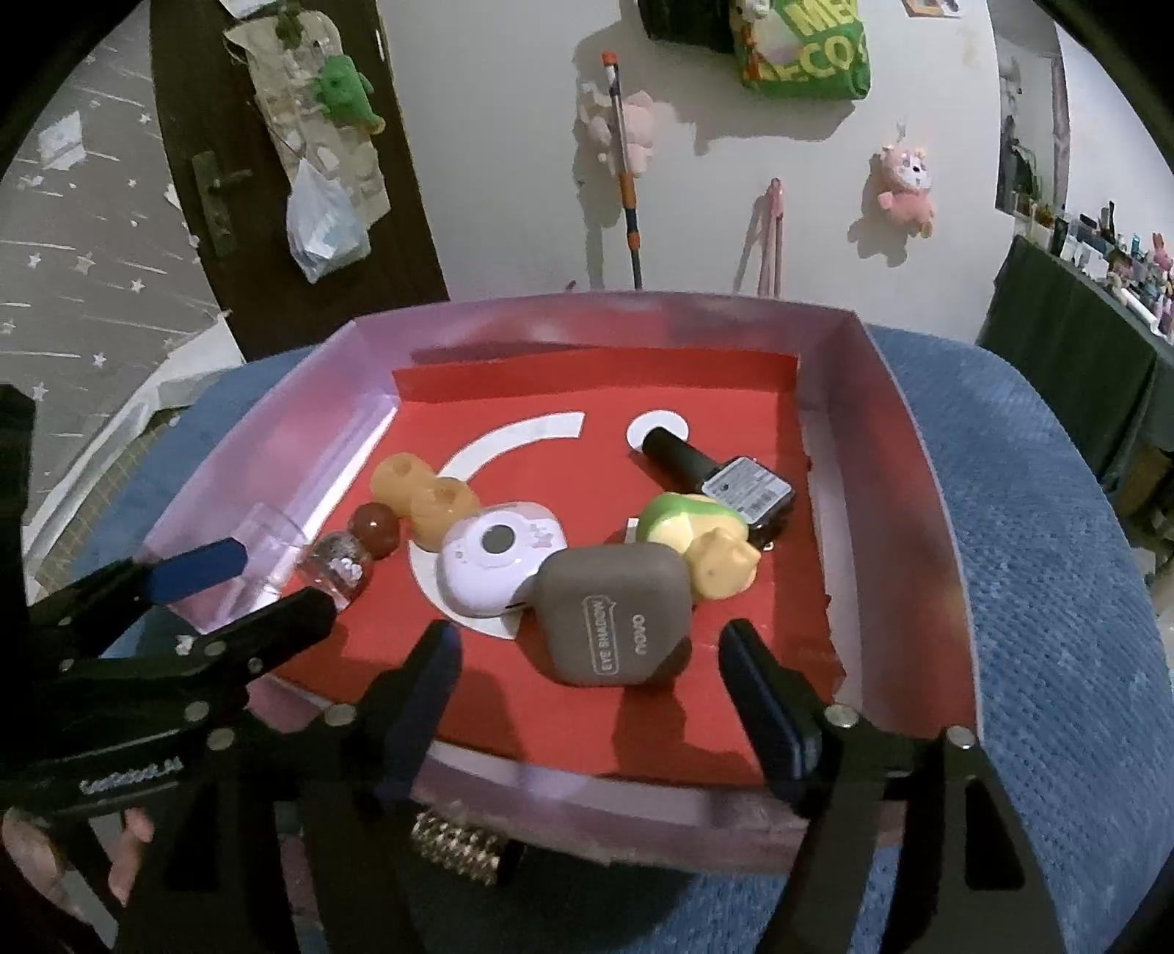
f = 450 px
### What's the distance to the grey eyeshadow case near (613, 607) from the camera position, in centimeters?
About 13.1 centimeters.

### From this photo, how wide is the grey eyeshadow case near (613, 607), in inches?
I'd estimate 1.9 inches.

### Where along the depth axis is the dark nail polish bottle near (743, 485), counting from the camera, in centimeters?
Close to 17.6 centimeters.

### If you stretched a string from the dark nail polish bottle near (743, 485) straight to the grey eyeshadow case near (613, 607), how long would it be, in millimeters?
Just about 81 millimeters.

